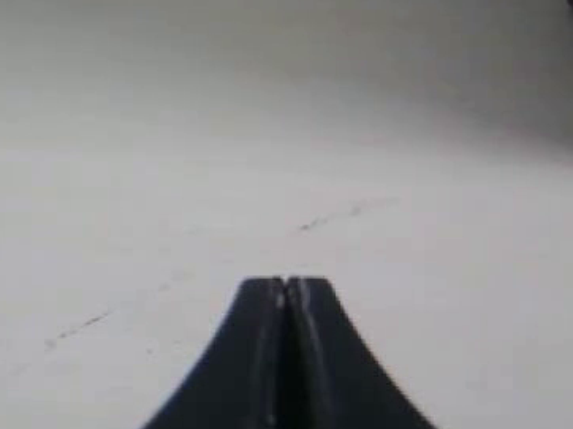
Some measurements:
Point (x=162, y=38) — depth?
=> 529 millimeters
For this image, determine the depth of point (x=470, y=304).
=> 353 millimeters
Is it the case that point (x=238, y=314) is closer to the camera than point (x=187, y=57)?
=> yes
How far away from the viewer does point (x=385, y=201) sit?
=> 402 millimeters
